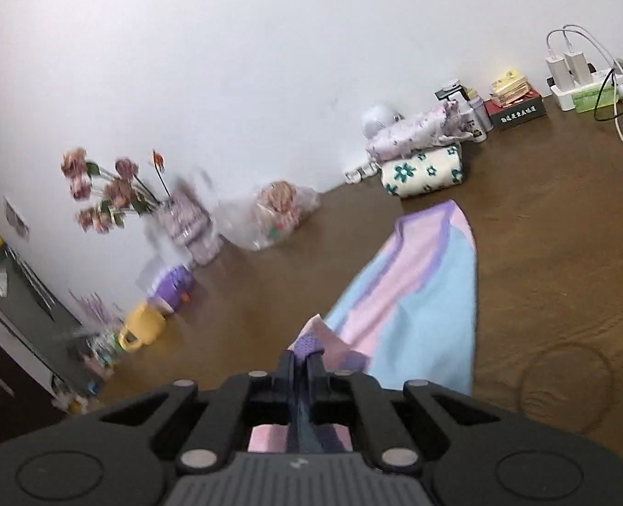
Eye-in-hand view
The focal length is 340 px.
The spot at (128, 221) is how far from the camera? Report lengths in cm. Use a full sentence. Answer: The camera is separated from the spot at (128, 221) by 131 cm.
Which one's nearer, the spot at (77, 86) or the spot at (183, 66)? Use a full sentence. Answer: Between the spot at (77, 86) and the spot at (183, 66), the one that comes first in depth is the spot at (183, 66).
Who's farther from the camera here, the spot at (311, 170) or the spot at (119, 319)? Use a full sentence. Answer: Out of the spot at (311, 170) and the spot at (119, 319), the one further from the camera is the spot at (119, 319).
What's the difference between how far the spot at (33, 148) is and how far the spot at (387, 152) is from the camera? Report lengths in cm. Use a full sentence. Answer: The range offset of the spot at (33, 148) beyond the spot at (387, 152) is 72 cm.
